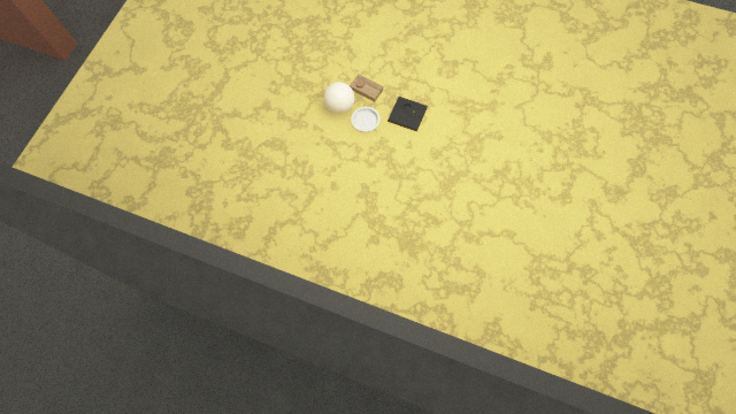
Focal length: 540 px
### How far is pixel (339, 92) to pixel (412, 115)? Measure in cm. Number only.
16.6

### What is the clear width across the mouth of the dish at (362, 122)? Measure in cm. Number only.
5.4

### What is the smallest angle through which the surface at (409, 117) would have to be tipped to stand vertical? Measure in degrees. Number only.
88

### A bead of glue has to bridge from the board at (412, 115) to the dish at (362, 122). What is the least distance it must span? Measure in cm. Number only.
1.7

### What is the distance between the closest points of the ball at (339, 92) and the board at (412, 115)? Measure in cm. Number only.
8.2

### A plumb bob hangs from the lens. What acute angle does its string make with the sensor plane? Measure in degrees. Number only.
68

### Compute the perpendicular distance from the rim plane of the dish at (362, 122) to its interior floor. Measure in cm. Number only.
0.8

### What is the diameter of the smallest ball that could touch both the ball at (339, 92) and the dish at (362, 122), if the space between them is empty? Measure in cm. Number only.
1.1

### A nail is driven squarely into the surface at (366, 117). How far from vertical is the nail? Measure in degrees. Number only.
2

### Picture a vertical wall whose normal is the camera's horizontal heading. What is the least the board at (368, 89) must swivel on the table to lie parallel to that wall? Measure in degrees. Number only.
32

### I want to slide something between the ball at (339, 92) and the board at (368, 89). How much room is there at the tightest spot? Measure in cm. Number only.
1.8

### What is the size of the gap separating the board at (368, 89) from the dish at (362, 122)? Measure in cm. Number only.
2.1

